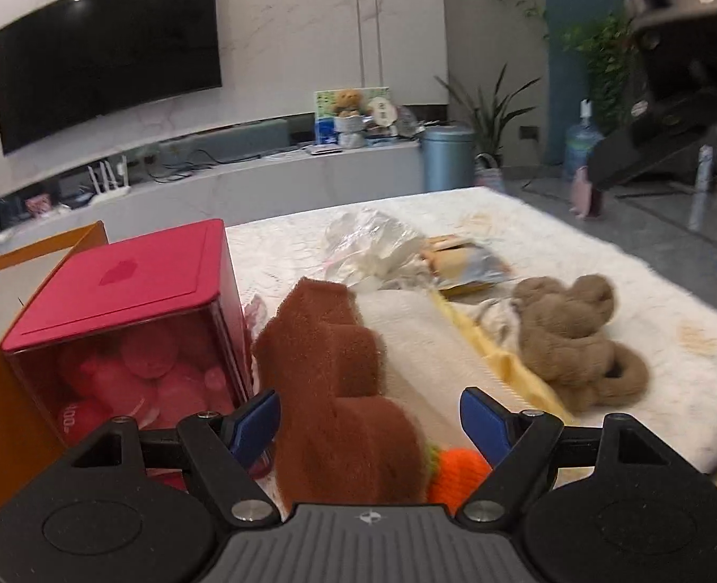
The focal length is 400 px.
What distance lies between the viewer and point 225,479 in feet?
0.226

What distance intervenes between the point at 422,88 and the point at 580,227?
3.509 ft

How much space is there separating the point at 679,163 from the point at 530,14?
170.1cm

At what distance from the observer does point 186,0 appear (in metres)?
1.267

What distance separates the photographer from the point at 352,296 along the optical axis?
203mm

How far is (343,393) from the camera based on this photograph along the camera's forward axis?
15.6 centimetres

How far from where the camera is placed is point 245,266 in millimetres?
462

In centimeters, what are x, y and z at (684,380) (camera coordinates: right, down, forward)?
(25.9, 6.9, 23.0)

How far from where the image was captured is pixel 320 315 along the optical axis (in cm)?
17.9

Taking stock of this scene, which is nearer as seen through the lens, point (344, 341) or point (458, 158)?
point (344, 341)

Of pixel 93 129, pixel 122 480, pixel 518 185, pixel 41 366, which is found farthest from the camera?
pixel 518 185

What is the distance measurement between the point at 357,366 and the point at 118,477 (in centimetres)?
11.4

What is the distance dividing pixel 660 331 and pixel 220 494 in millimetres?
378

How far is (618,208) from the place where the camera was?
1.818m

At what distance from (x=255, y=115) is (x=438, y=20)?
42.70 inches

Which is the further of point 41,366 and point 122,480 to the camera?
point 41,366

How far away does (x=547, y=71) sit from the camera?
2002 mm

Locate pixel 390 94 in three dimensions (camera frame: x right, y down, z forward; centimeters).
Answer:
(16.0, -101.4, 186.2)

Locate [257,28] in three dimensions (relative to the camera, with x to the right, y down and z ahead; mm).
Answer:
(-479, -1224, 1515)

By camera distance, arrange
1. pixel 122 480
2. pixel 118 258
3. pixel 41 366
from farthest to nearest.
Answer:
pixel 118 258, pixel 41 366, pixel 122 480

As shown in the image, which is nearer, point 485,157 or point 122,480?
point 122,480

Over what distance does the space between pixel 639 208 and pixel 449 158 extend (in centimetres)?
126.5

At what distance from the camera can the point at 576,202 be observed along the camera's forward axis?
5.639 feet
